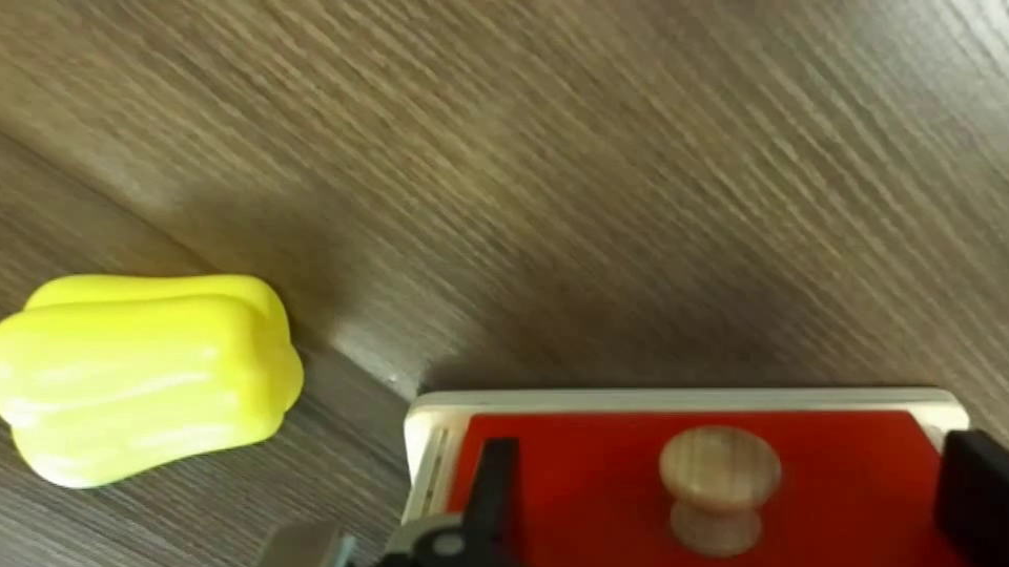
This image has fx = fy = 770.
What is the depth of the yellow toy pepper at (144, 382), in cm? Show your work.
True size ≈ 4.6 cm
Endpoints: (115, 275), (166, 463)
Size in the image = √((166 − 115)² + (463 − 275)²) = 195 px
Depth = focal length × true size / size in the image = 770 × 4.6 / 195 = 18.2 cm
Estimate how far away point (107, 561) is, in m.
0.26
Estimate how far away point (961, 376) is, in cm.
21.0
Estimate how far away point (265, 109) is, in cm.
18.1
